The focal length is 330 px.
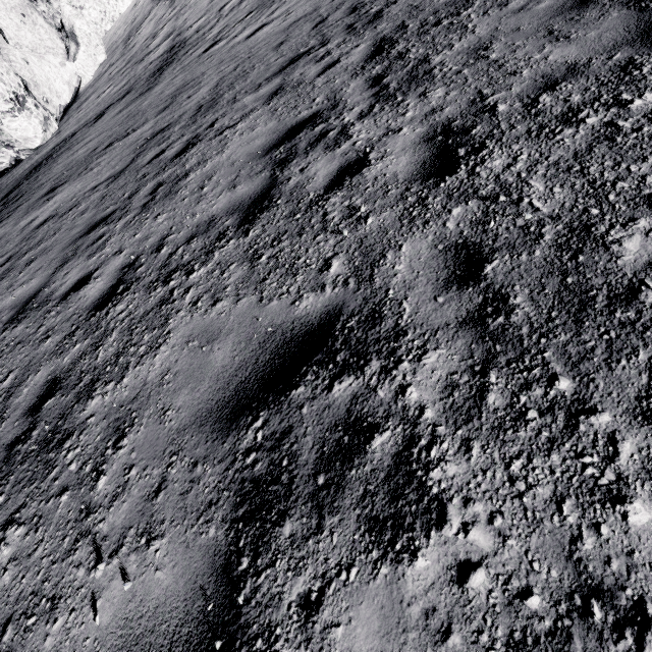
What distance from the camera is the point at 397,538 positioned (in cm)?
148

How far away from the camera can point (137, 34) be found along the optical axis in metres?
24.5

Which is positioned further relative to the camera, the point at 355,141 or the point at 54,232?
the point at 54,232

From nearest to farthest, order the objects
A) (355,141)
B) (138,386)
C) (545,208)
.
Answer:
1. (545,208)
2. (138,386)
3. (355,141)

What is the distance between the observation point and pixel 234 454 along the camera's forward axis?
2057 millimetres

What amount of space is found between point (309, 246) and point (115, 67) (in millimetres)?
29528

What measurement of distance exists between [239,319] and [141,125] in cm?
1079

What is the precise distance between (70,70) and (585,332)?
108 ft

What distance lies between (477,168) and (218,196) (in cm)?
337

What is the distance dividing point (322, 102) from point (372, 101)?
1.11 metres

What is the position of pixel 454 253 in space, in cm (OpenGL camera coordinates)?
(91, 52, -231)

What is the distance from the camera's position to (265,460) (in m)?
1.95

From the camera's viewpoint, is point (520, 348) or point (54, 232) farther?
point (54, 232)

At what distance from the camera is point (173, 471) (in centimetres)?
217

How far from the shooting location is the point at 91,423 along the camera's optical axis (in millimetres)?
2779

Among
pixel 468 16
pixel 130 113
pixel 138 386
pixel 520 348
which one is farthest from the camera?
pixel 130 113

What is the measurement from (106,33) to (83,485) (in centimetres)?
4323

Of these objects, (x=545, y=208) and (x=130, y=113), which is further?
(x=130, y=113)

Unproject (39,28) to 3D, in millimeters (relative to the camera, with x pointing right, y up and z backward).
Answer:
(-26473, 27508, -30094)

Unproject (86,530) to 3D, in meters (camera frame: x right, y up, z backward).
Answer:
(-1.60, -1.36, -2.17)

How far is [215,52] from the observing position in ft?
41.3

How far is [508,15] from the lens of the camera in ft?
14.4

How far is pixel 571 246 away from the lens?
1.98 m
